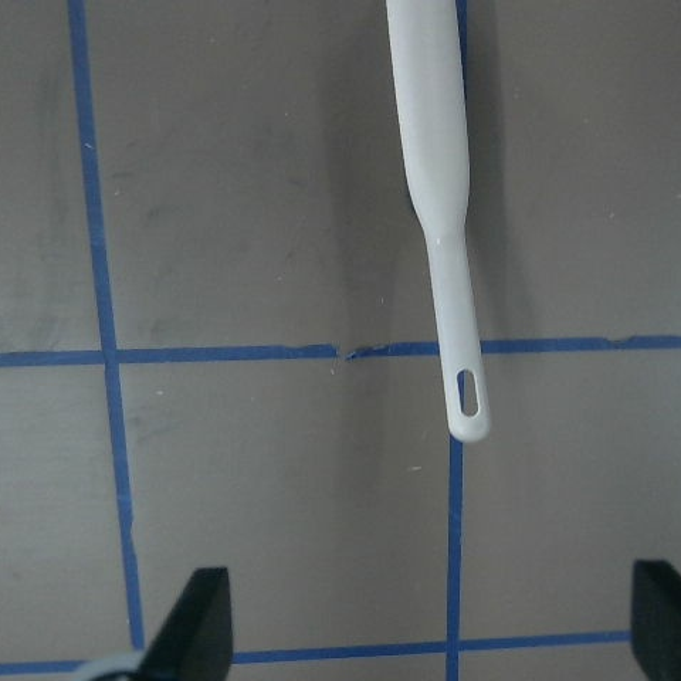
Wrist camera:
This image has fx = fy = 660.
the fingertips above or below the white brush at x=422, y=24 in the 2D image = below
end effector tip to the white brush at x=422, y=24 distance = 31.2cm
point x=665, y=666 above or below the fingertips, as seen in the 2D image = below
